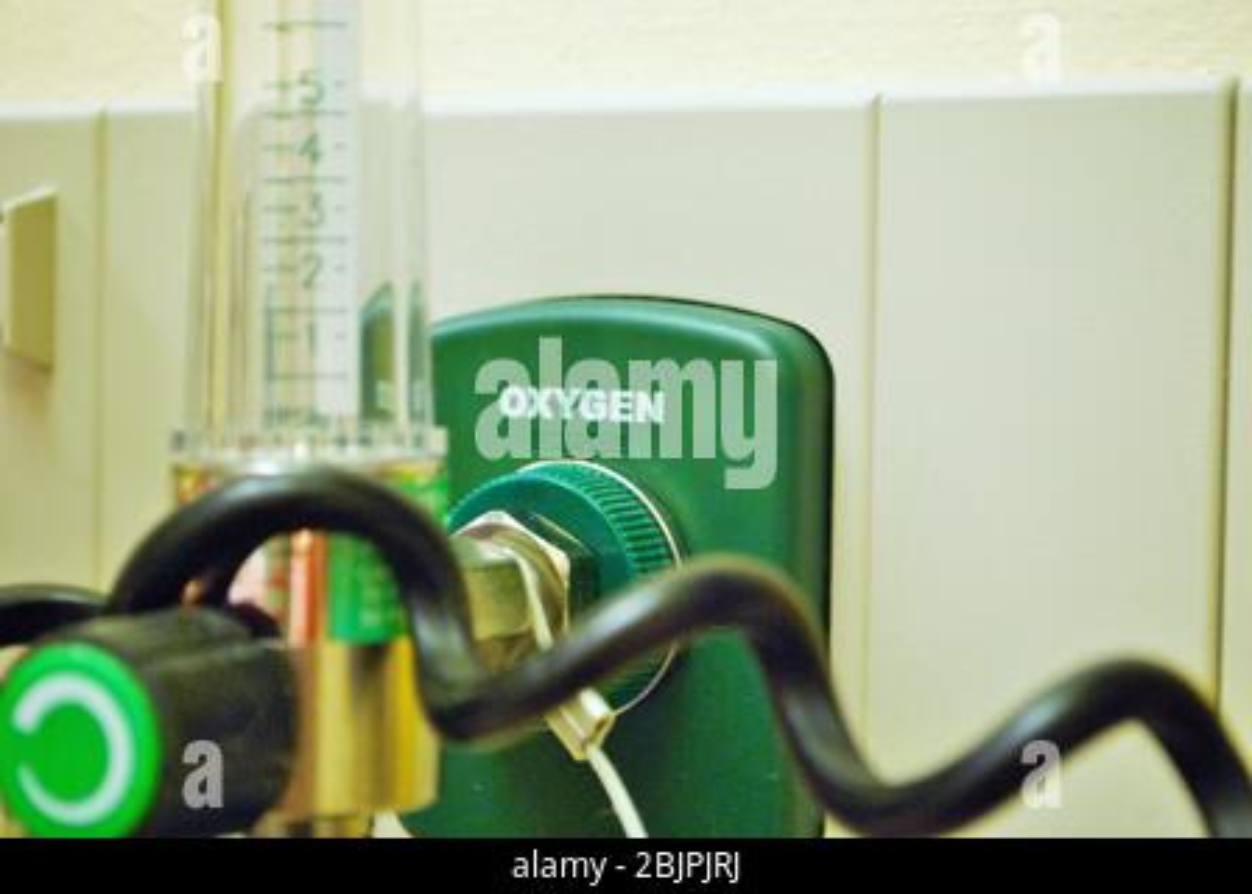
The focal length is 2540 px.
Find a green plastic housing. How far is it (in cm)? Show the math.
Pixel: (702, 504)
Edge pixels: (646, 303), (658, 833)
Apparent size = sqrt((658 - 646)^2 + (833 - 303)^2) = 530 px
Actual size ≈ 10.5 cm
Distance from the camera = focal length * actual size / apparent size = 2540 * 10.5 / 530 = 50.3 cm
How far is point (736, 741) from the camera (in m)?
0.50
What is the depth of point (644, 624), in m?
0.37
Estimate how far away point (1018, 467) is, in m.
0.50
